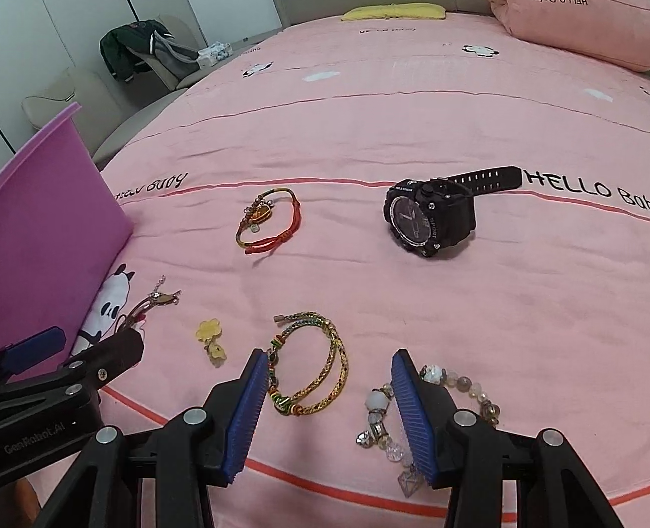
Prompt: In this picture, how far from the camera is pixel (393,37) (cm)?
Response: 71.2 cm

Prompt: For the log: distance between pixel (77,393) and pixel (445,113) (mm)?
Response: 427 mm

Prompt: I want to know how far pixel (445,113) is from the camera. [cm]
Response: 33.8 cm

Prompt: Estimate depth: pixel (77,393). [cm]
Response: 6.7 cm

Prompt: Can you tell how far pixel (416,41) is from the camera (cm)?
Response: 64.3 cm

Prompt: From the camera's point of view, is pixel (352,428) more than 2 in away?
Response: yes

